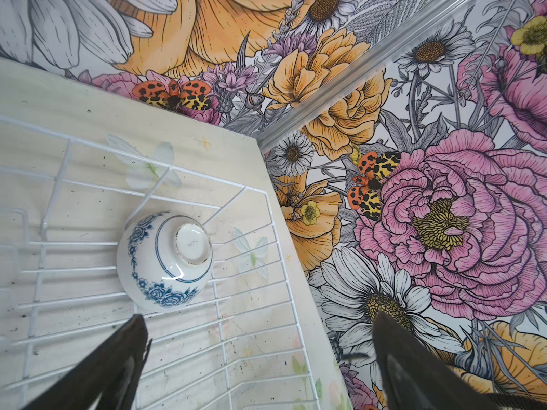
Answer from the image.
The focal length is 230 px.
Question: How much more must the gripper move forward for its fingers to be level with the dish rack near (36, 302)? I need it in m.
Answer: The dish rack near (36, 302) is 0.080 m ahead.

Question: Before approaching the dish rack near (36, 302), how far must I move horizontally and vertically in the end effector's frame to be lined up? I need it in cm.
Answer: Move 19.2 cm left and 7.7 cm down.

